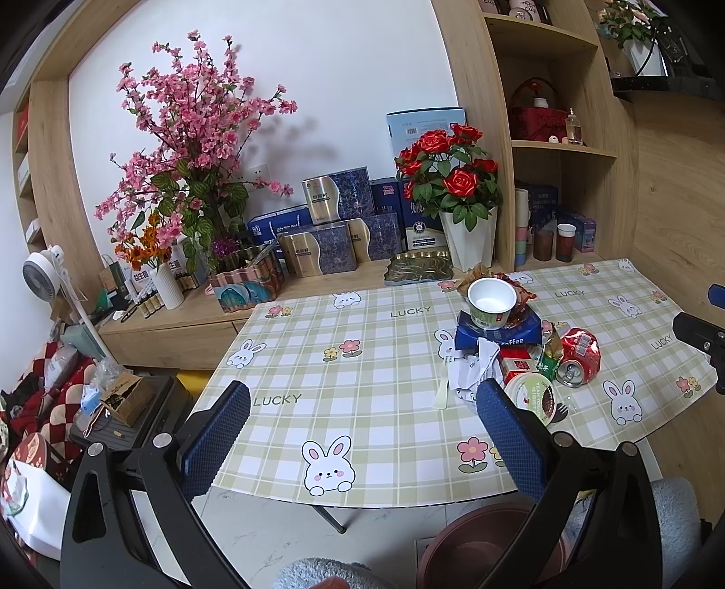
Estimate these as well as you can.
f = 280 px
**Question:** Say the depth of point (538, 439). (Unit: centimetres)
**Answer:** Roughly 6.6cm.

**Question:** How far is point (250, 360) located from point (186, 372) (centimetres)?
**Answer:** Roughly 78.9cm.

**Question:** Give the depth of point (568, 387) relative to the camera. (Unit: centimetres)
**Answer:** Roughly 34.5cm.

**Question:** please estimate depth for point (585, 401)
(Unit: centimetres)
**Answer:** Roughly 31.2cm.

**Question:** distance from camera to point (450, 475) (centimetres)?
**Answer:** Roughly 29.1cm.

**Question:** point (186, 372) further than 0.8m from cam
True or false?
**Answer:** True.

